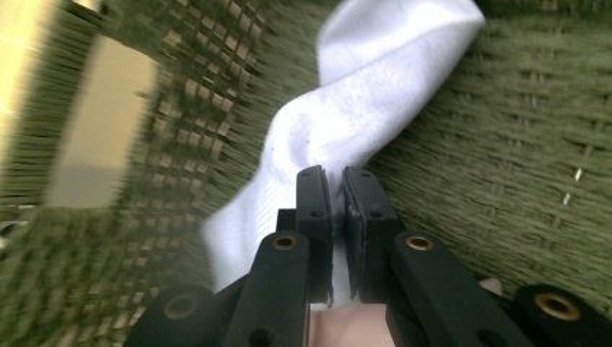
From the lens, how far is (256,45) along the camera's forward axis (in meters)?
0.208

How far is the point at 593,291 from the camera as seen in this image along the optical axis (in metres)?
0.121

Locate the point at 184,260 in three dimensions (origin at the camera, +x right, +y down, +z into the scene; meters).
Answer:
(-0.084, 0.061, 0.216)

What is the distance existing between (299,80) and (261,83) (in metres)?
0.028

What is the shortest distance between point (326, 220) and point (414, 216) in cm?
8.9

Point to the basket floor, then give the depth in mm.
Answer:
[507, 165], 139 mm

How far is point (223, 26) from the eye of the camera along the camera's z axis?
180 mm

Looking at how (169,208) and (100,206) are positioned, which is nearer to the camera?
(100,206)

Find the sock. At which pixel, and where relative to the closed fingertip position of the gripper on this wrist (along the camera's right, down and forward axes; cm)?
[361, 109], offset (1.4, -3.2, 1.4)

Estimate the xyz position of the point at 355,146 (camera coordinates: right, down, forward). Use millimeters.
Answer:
(20, -10, 126)

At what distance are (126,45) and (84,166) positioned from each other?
5.8 cm

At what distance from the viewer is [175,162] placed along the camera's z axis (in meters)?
0.185

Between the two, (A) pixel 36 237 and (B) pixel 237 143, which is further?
(B) pixel 237 143

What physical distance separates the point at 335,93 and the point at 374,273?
80mm

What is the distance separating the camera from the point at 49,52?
0.391 ft

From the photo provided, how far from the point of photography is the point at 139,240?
183mm

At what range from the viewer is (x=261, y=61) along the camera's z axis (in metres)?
0.209

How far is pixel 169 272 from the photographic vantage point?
0.214 meters

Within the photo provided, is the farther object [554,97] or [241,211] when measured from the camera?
[241,211]
